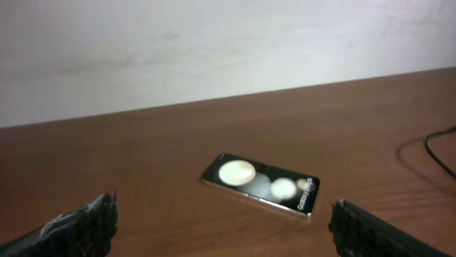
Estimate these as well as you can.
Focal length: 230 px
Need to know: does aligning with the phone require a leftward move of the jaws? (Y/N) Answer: N
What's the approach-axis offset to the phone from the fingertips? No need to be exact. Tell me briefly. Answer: 19 cm.
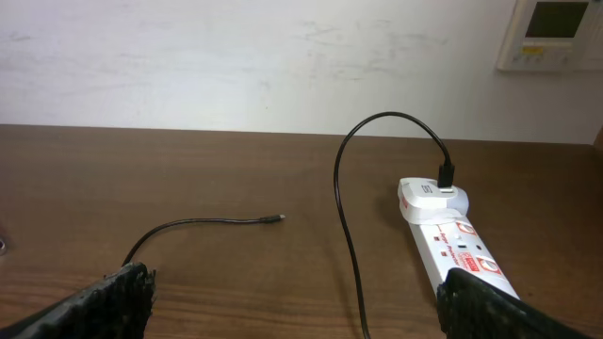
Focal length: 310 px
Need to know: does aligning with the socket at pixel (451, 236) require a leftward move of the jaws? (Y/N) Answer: N
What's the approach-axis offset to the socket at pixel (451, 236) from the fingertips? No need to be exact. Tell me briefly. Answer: 19 cm.
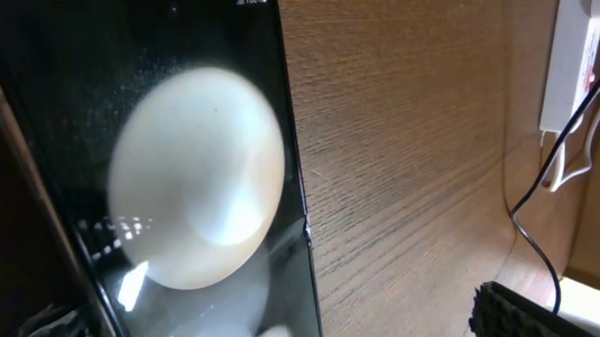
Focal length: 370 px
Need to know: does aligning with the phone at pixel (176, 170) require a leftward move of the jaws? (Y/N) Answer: Y
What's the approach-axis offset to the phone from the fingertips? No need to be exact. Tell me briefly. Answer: 1 cm.
